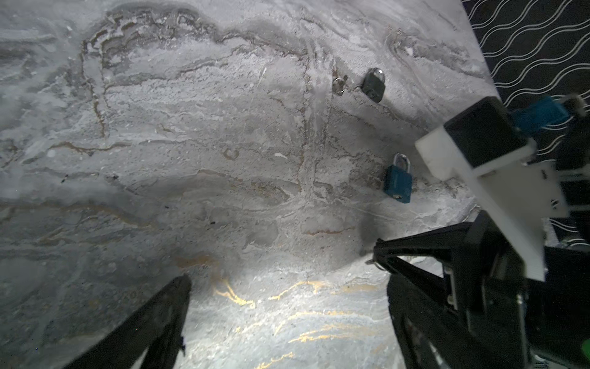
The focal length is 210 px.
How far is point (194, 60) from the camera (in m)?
0.20
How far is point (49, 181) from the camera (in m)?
0.14
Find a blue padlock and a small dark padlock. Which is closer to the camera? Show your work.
Blue padlock: at (398, 177), depth: about 26.4 cm
Small dark padlock: at (373, 83), depth: about 29.0 cm
Comparison: 26.4 < 29.0
Closer to the camera: blue padlock
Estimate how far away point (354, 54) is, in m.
0.31
